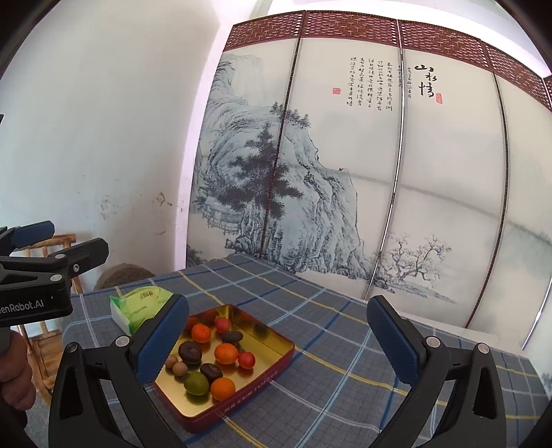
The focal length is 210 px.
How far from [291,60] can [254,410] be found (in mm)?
1221

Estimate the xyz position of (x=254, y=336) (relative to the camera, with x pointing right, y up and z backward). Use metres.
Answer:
(-0.048, -0.212, -0.402)

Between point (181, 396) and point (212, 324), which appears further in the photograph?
point (212, 324)

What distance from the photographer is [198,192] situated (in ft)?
3.52

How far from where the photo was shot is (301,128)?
80.7 cm

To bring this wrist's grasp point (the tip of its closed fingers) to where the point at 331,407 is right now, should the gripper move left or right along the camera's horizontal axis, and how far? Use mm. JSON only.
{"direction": "right", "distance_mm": 85}

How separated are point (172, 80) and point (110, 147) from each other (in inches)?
19.36

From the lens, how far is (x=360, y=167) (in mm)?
743

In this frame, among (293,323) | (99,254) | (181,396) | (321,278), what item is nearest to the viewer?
(99,254)

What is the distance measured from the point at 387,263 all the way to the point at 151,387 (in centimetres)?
81.7

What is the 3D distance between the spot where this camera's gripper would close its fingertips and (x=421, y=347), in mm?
89

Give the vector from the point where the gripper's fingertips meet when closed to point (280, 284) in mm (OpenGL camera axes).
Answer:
(9, -134, -564)

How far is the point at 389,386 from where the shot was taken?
28.5 centimetres

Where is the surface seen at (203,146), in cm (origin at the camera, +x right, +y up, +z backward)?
(-39.3, 46.6, -102.4)

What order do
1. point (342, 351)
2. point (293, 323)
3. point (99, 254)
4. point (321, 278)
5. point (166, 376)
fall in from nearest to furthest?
1. point (99, 254)
2. point (166, 376)
3. point (342, 351)
4. point (293, 323)
5. point (321, 278)

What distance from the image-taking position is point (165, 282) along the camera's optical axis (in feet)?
1.77

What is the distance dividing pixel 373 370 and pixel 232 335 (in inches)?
11.55

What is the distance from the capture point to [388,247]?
28.87 inches

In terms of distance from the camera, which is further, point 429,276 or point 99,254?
point 429,276

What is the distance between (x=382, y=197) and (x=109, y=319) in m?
0.91

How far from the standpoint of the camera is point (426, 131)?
60.5 cm

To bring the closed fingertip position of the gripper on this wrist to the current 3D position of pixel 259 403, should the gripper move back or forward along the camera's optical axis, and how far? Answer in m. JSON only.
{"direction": "forward", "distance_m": 0.115}

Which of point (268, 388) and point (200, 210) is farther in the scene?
point (200, 210)

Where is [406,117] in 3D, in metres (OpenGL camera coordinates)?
(0.513, 0.461, -0.634)

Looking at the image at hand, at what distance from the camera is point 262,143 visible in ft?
2.90

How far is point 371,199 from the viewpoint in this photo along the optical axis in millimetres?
744

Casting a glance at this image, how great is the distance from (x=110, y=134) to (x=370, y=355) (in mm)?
1240
